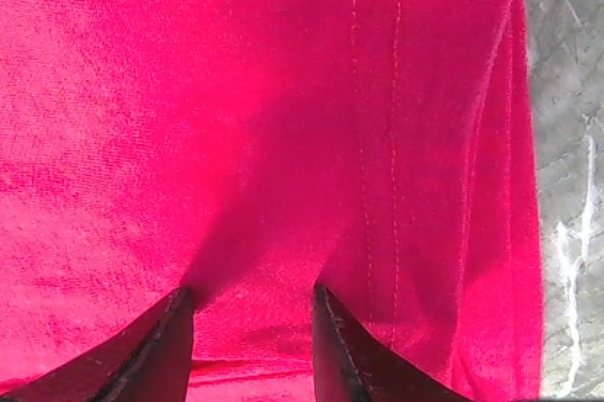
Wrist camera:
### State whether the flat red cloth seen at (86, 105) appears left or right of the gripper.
left

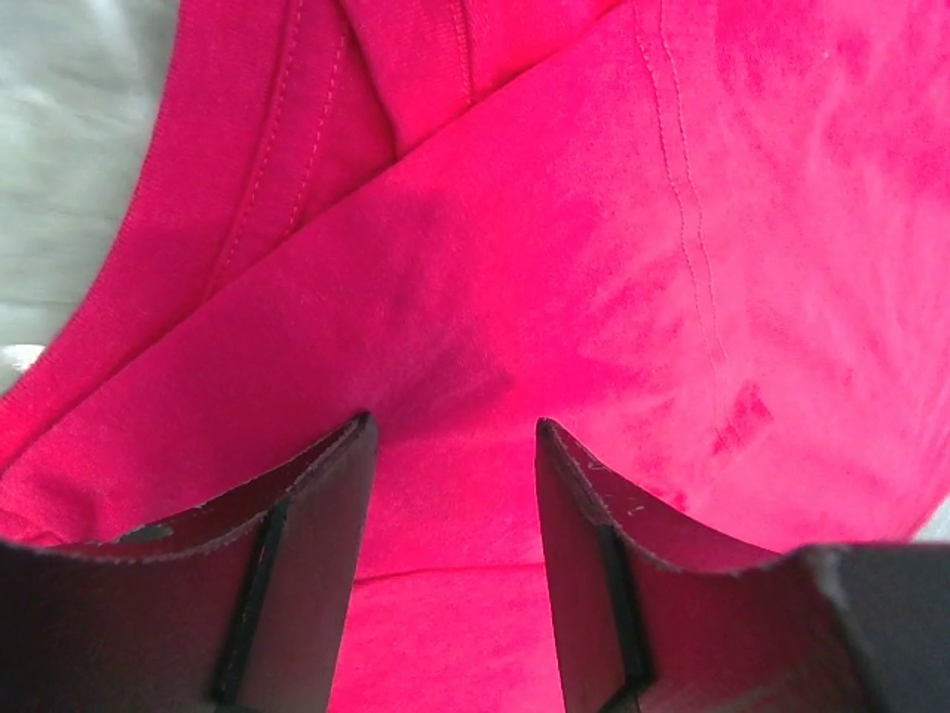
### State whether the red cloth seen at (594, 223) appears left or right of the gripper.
right

